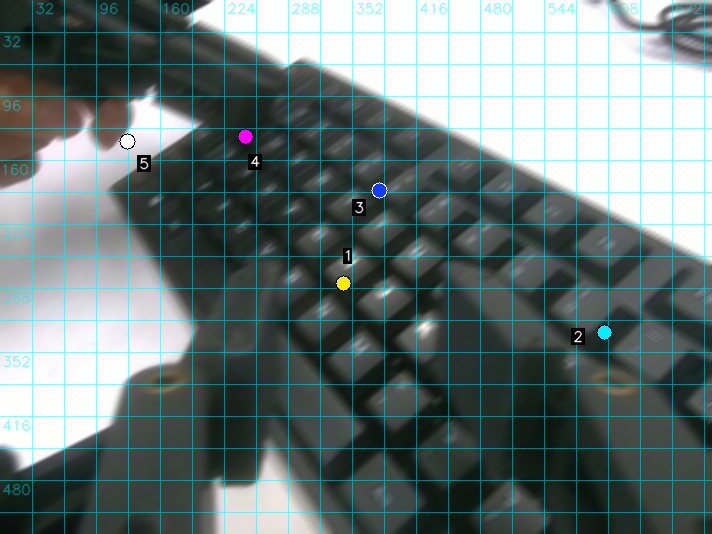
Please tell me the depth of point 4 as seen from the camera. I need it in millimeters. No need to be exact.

182 millimetres

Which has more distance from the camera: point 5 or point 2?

point 5

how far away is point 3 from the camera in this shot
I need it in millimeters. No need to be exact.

193 millimetres

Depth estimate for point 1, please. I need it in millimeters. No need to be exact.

164 millimetres

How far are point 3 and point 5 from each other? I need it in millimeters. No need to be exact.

185 millimetres

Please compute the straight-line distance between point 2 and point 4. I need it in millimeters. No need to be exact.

136 millimetres

